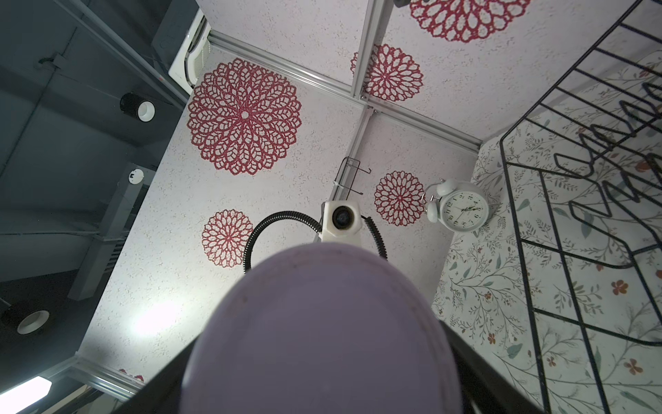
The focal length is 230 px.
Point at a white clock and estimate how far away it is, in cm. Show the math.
Location: (460, 209)
Endpoints: (450, 229), (467, 182)
Span in pixels = √((467 - 450)² + (229 - 182)²) = 50 px
Physical span ≈ 11.2 cm
Depth = focal length · physical span / span in pixels = 230 · 11.2 / 50 = 51.5 cm
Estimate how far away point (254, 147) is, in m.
0.767
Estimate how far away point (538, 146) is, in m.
0.481
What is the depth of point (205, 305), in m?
0.709
